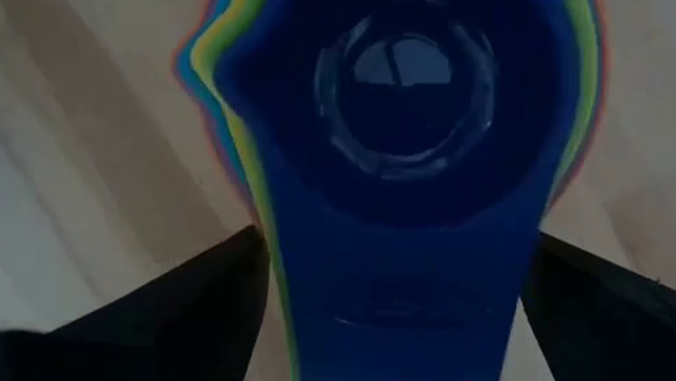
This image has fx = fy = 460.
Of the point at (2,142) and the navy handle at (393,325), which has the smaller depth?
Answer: navy handle at (393,325)
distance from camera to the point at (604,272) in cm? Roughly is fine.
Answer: 8
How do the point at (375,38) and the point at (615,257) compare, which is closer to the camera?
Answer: point at (375,38)
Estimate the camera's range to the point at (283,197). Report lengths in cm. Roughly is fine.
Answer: 9
